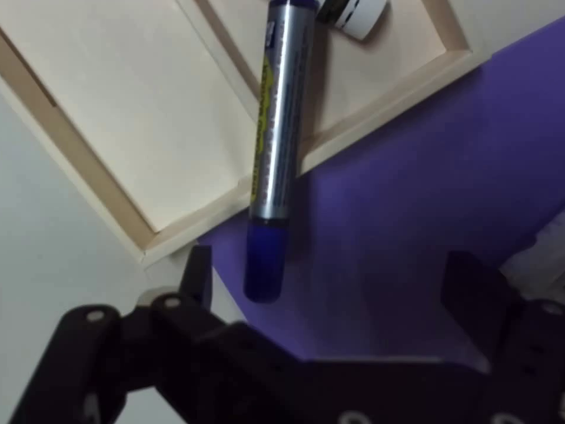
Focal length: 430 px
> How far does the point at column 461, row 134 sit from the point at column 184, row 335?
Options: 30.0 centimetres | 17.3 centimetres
17.3 centimetres
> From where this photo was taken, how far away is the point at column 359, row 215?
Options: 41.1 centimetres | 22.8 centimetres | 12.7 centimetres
22.8 centimetres
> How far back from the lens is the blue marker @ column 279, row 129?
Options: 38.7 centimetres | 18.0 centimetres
18.0 centimetres
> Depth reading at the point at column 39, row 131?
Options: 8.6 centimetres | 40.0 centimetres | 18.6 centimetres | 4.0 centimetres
18.6 centimetres
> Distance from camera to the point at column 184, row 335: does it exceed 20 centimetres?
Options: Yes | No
No
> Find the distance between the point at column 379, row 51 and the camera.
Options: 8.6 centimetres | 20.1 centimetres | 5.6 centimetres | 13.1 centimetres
20.1 centimetres
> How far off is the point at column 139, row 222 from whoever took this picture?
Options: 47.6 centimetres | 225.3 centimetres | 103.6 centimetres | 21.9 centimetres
21.9 centimetres
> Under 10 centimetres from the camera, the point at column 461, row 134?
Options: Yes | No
No
